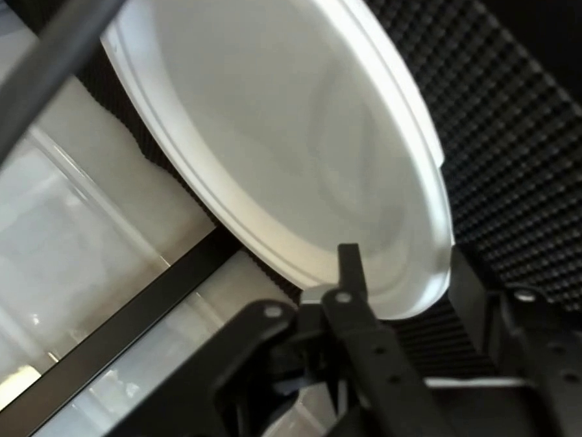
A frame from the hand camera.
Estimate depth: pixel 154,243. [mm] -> Around 388 mm
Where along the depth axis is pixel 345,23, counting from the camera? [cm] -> Around 11.9 cm
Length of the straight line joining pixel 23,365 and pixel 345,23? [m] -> Around 0.338 m
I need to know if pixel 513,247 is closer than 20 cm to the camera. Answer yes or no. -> Yes
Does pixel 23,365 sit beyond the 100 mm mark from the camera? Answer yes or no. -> Yes
